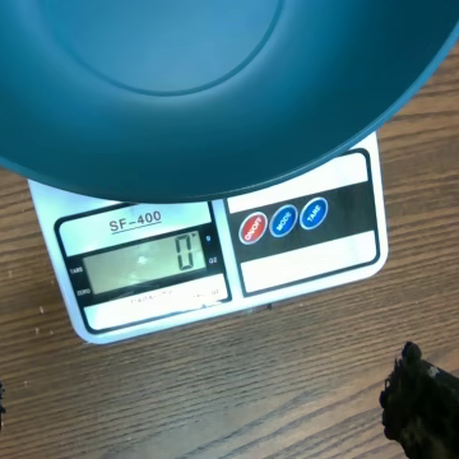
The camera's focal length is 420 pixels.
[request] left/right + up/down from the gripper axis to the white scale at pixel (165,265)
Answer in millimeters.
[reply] Left 16 mm and down 24 mm.
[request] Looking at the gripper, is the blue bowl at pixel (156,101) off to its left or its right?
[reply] Left.
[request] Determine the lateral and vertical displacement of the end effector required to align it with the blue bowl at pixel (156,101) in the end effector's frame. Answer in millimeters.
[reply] Left 19 mm and up 45 mm.
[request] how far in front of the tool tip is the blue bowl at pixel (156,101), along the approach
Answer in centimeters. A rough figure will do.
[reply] Approximately 11 cm.
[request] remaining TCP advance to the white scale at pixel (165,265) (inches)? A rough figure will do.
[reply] Approximately 4 in.
